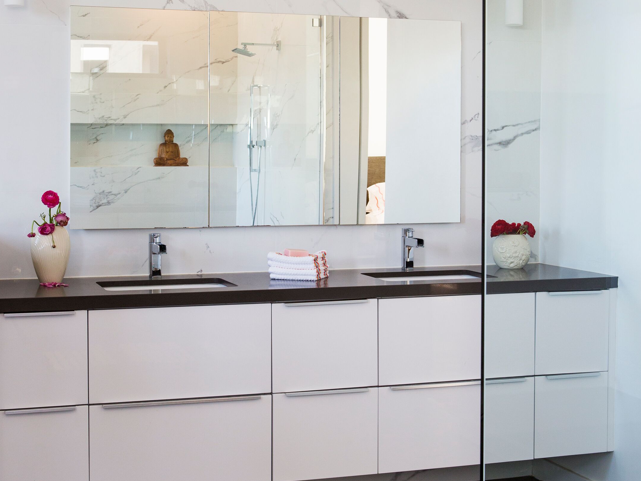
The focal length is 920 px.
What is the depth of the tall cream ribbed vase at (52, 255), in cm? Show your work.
Opposite edges: (55, 226), (55, 284)
Actual span ≈ 20.2 cm
Span in the image = 284 - 226 = 58 px
Depth = focal length · actual span / span in the image = 920 · 20.2 / 58 = 320.4 cm
